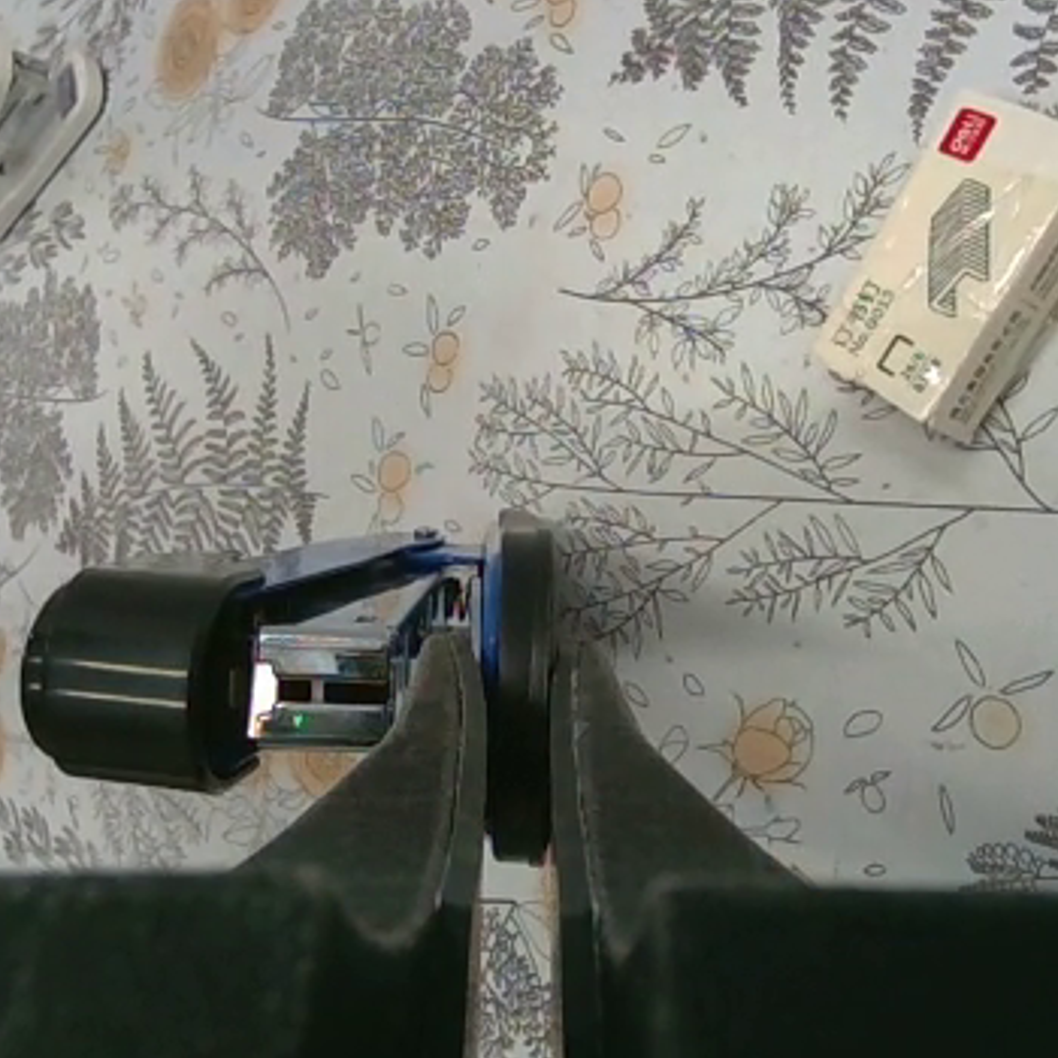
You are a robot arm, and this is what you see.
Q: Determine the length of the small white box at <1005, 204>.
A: 52 millimeters.
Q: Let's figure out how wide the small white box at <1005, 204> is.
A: 32 millimeters.
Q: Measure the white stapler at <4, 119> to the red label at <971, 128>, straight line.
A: 376 millimeters.
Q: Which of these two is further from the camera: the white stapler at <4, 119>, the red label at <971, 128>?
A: The white stapler.
